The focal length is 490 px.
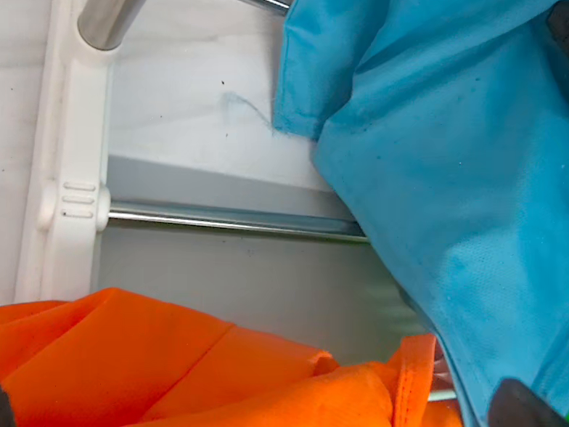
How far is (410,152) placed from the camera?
309 mm

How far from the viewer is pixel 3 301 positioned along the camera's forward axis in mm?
231

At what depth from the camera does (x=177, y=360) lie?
18.8 centimetres

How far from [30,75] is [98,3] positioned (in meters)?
0.084

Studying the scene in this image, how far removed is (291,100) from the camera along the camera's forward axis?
1.130ft

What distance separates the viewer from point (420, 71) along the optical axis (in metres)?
0.300

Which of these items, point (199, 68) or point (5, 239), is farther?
point (199, 68)

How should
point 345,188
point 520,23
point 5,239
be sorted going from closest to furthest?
point 5,239, point 520,23, point 345,188

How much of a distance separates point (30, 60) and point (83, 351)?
16.5cm

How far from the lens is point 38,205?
0.215 meters

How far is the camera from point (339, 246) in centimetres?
36.6

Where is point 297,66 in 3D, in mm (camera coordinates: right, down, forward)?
(8, -97, 332)

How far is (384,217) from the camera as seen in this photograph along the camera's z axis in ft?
1.013

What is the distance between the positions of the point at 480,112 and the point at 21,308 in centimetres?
25.8

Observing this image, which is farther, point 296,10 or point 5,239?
point 296,10

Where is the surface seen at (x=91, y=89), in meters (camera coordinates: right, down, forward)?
(-0.095, -0.057, 0.227)

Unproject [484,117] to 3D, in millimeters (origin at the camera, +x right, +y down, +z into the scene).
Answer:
(117, -55, 291)

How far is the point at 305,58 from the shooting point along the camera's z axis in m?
0.328

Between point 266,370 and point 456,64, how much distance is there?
20.8 cm

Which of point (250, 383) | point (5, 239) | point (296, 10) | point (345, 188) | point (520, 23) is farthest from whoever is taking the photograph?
point (345, 188)

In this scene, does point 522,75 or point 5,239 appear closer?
point 5,239

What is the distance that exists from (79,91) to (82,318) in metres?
0.102

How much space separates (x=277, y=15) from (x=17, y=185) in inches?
9.12
